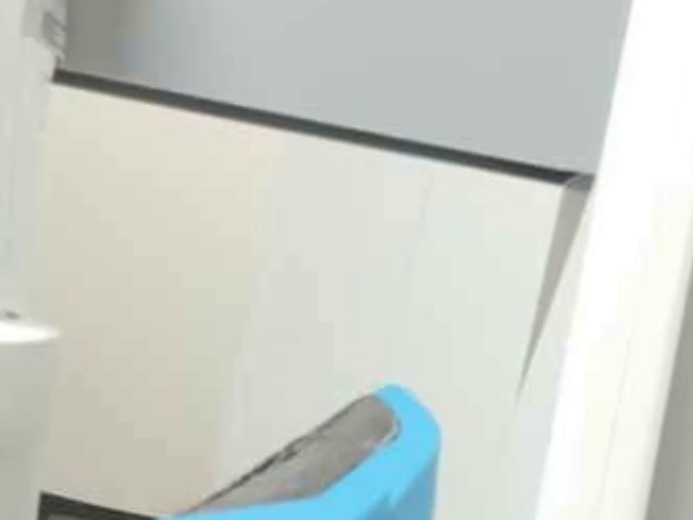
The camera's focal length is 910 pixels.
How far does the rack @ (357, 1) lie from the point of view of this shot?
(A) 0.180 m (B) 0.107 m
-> A
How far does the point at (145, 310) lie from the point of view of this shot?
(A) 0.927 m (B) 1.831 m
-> A
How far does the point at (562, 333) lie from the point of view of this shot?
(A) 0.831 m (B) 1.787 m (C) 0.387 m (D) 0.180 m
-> D
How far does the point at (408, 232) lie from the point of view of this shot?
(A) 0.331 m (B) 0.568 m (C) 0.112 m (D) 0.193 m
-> A
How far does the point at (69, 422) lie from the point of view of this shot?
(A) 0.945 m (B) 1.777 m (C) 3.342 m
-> A
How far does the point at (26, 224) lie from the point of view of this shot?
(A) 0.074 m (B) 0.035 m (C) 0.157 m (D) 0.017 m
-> C
